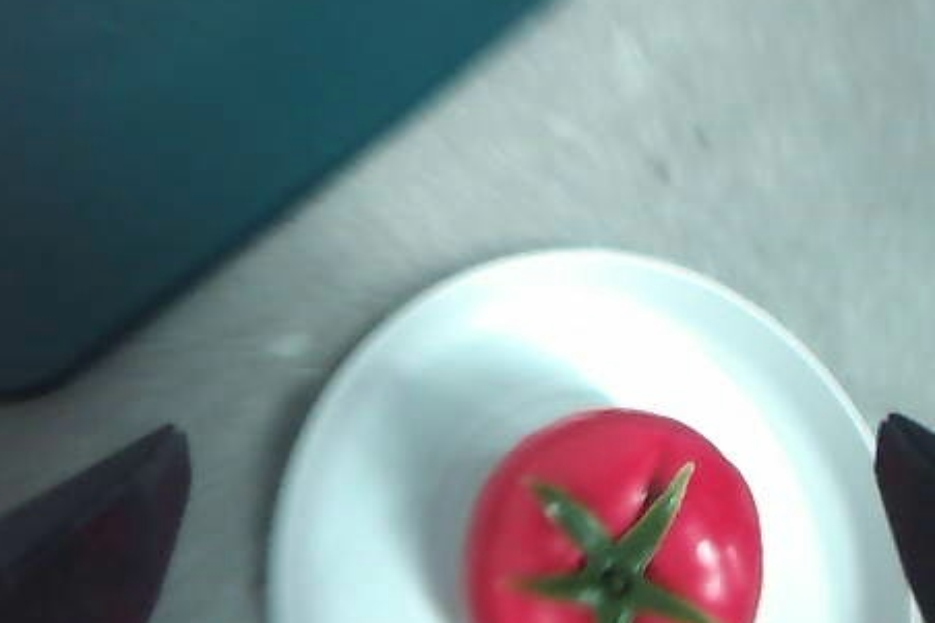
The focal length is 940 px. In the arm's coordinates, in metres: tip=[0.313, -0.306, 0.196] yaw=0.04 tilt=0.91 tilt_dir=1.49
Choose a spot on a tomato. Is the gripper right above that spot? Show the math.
Tomato: pixel (615, 528)
Spot straight below the gripper: (464, 613)
Error right in the picture ≈ 0.035 m
Error up in the picture ≈ 0.017 m
Picture right, in the arm's axes = (cos(yaw), sin(yaw)) = (cos(0.04), sin(0.04)) = (0.999, 0.040)
Picture up, in the arm's axes = (-sin(yaw), cos(yaw)) = (-0.040, 0.999)
Move = error right * picture right + error up * picture up = 0.035 * (0.999, 0.040) + 0.017 * (-0.040, 0.999) = (0.034, 0.018) m
New position = tip + move = (0.313, -0.306) + (0.034, 0.018) = (0.347, -0.288) m
Distance to move = sqrt(0.034^2 + 0.018^2) = 0.038 m
Lined up (within 0.02 m)? 0.038 >= 0.02, so no
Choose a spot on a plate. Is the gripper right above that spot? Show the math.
Plate: pixel (524, 342)
Spot straight below the gripper: (464, 613)
Error right in the picture ≈ 0.019 m
Error up in the picture ≈ 0.086 m
Picture right, in the arm's axes = (cos(yaw), sin(yaw)) = (cos(0.04), sin(0.04)) = (0.999, 0.040)
Picture up, in the arm's axes = (-sin(yaw), cos(yaw)) = (-0.040, 0.999)
Move = error right * picture right + error up * picture up = 0.019 * (0.999, 0.040) + 0.086 * (-0.040, 0.999) = (0.016, 0.087) m
New position = tip + move = (0.313, -0.306) + (0.016, 0.087) = (0.329, -0.219) m
Distance to move = sqrt(0.016^2 + 0.087^2) = 0.088 m
Lined up (within 0.02 m)? 0.088 >= 0.02, so no
